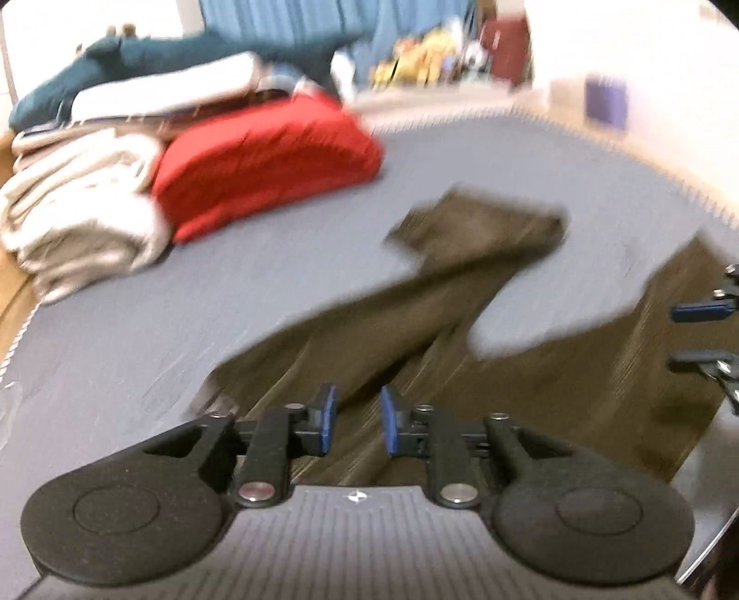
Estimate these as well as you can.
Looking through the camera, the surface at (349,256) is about 621 millimetres away.
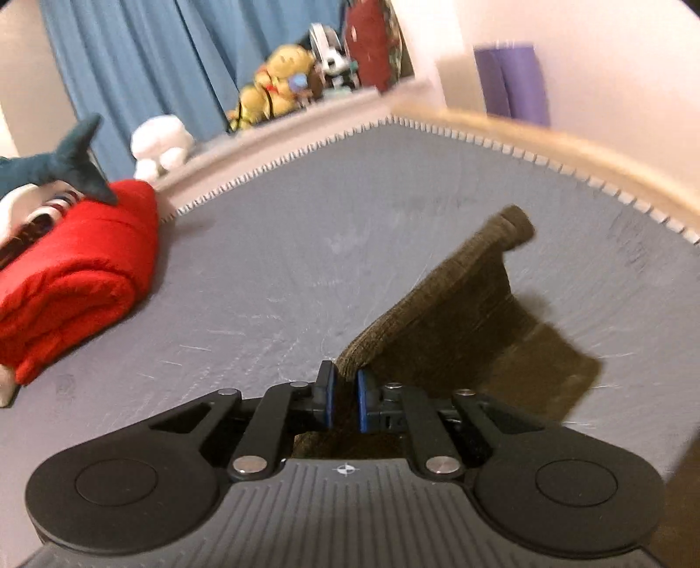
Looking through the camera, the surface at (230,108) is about 1377 millimetres away.
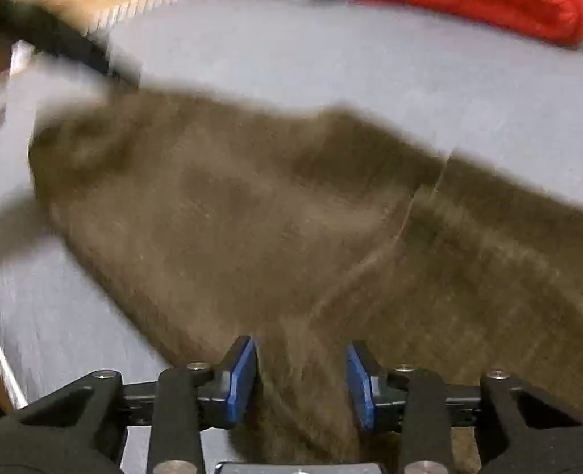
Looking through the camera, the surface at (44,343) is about 267 millimetres away.
